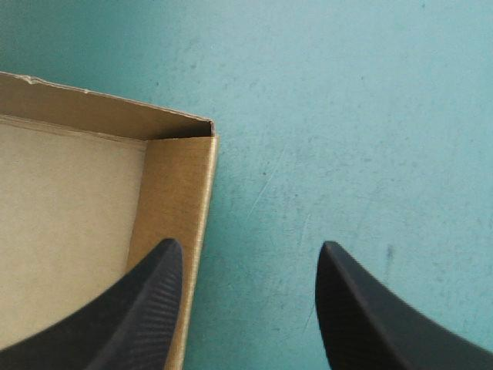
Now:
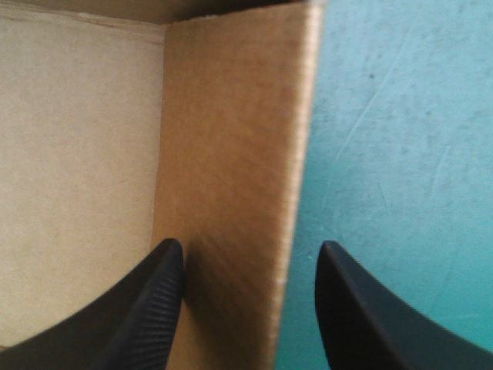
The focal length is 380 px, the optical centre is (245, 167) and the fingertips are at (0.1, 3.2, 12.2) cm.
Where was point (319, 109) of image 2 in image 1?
[236, 191]
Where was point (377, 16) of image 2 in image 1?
[266, 142]
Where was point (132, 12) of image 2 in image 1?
[129, 133]
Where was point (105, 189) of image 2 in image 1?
[98, 239]
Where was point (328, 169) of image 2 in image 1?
[241, 228]
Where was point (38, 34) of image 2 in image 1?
[70, 143]
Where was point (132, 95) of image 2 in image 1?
[124, 179]
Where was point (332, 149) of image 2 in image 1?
[243, 215]
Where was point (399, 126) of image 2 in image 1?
[280, 202]
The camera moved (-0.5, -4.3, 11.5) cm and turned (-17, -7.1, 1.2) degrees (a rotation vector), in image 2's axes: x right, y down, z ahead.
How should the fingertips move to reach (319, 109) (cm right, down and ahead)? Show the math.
In image 1: (236, 191)
Lens distortion: small
With the camera's turn undone = (236, 191) rotated by (17, 7.1, -1.2) degrees = (283, 76)
Disparity in x = 283 - 319 = -36 px
Pixels from centre = 283 - 245 = 38 px
Depth = (focal length * move right - pixels from centre * move ahead) / disparity = (380 * (-0.5) - 38 * 11.5) / (-36) = (-190 - 437) / (-36) = -627 / (-36) = 17.4 cm
Right of the camera = (x - centre x) * depth / focal length = (319 - 245) * 17.4 / 380 = 3.4 cm
Down from the camera = (y - centre y) * depth / focal length = (109 - 167) * 17.4 / 380 = -2.7 cm
Offset = (right, down, depth) - fingertips = (3.4, -2.7, 17.4) - (0.1, 3.2, 12.2) = (3.3, -5.9, 5.2) cm
If I closed now, would that point be between the fingertips? no
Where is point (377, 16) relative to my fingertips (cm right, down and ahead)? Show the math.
In image 1: (266, 142)
Lens distortion: small
With the camera's turn undone = (266, 142) rotated by (17, 7.1, -1.2) degrees = (315, 20)
Disparity in x = 315 - 377 = -62 px
Pixels from centre = 315 - 245 = 70 px
Depth = (focal length * move right - pixels from centre * move ahead) / disparity = (380 * (-0.5) - 70 * 11.5) / (-62) = (-190 - 805) / (-62) = -995 / (-62) = 16.0 cm
Right of the camera = (x - centre x) * depth / focal length = (377 - 245) * 16.0 / 380 = 5.6 cm
Down from the camera = (y - centre y) * depth / focal length = (16 - 167) * 16.0 / 380 = -6.4 cm
Offset = (right, down, depth) - fingertips = (5.6, -6.4, 16.0) - (0.1, 3.2, 12.2) = (5.5, -9.6, 3.8) cm
If I closed now, would that point be between the fingertips? no
